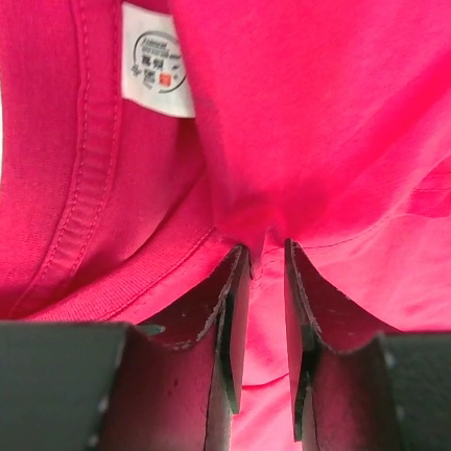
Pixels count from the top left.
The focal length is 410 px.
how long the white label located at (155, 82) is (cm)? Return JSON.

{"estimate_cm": 2.6}

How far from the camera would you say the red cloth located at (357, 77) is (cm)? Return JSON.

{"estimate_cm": 13.6}

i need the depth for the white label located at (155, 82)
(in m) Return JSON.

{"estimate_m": 0.110}

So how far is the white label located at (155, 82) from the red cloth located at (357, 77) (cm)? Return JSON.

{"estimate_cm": 6.6}

